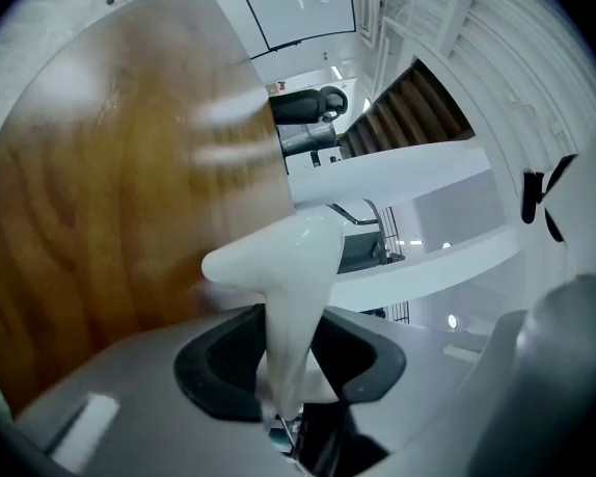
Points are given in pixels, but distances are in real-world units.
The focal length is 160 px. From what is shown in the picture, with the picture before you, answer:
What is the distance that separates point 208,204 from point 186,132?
0.065 metres

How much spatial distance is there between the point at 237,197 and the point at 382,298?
96.4cm

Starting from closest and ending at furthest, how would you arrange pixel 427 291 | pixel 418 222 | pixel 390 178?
1. pixel 427 291
2. pixel 390 178
3. pixel 418 222

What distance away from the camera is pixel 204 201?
4.38 inches

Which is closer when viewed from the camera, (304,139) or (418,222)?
(304,139)

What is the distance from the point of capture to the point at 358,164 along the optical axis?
107.2 centimetres

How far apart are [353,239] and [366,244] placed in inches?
4.43

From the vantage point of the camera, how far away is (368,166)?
1076mm

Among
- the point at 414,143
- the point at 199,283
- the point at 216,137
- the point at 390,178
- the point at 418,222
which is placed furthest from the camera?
the point at 418,222

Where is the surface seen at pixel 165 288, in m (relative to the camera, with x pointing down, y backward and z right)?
(0.028, -0.066, -0.070)

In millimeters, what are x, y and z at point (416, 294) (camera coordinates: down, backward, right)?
(338, -799, 708)

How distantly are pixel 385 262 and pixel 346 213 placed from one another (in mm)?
531

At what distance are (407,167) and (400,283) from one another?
1006 millimetres

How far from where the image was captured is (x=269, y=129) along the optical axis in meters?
0.433

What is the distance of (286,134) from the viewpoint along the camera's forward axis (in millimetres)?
2007

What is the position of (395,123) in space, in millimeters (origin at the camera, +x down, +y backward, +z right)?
(-1654, -1776, 1448)

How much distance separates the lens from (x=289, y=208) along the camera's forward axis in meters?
0.458

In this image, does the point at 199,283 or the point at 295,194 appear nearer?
the point at 199,283

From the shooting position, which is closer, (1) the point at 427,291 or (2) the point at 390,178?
(1) the point at 427,291

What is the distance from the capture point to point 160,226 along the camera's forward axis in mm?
70

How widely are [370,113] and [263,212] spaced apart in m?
2.964

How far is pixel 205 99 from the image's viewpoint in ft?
0.397

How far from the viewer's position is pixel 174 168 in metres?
0.084
